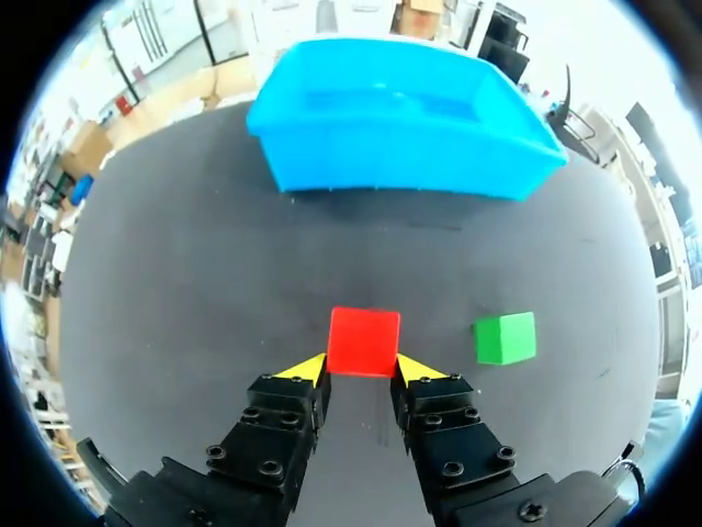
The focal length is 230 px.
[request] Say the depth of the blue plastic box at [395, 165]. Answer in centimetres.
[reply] 14cm.
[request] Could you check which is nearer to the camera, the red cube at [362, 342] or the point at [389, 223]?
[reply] The red cube at [362, 342].
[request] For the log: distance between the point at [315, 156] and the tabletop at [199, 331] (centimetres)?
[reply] 14cm.
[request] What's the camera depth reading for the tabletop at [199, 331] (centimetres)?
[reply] 13cm.
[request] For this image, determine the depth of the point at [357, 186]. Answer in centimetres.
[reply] 17cm.
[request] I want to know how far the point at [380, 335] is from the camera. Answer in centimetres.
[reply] 11cm.
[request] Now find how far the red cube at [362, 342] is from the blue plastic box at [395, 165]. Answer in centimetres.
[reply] 11cm.
